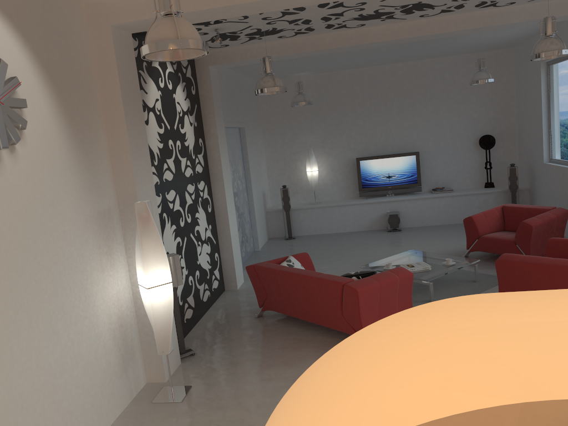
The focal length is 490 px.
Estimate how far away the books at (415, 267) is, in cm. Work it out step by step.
Edges: (399, 265), (431, 268)
True size ~ 42.5 cm
Size in pixels = sqrt((431 - 399)**2 + (268 - 265)**2) = 32 px
Distance from the camera = focal length * true size / size in pixels = 490 * 42.5 / 32 = 650.8 cm
